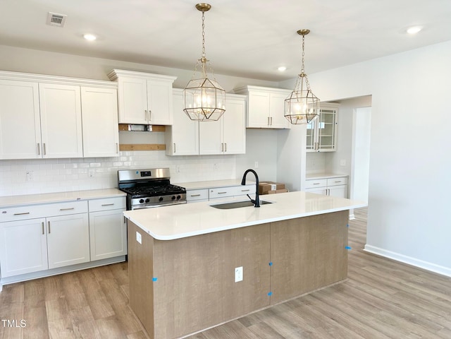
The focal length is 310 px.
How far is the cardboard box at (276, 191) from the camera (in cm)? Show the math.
Endpoints: (267, 192), (288, 190)
Real span ~ 34.8 cm
Span in the image = sqrt((288 - 267)**2 + (192 - 190)**2) = 21 px
Depth = focal length * real span / span in the image = 310 * 34.8 / 21 = 513.7 cm
